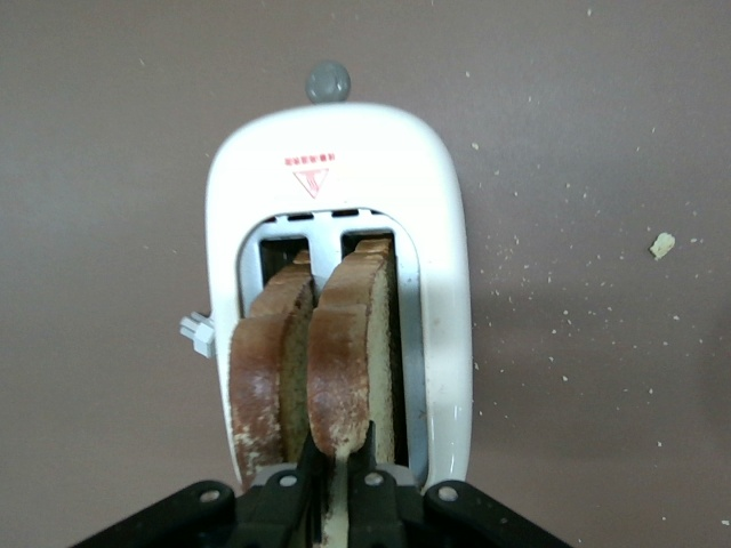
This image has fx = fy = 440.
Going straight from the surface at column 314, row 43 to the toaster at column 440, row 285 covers 26 centimeters.
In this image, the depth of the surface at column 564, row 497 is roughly 37 centimeters.
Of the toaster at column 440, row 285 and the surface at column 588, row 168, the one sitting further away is the surface at column 588, row 168.
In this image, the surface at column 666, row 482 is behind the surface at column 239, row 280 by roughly 13 centimeters.
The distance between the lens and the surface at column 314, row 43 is 35 centimeters.
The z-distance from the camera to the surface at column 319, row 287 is 22 centimeters.
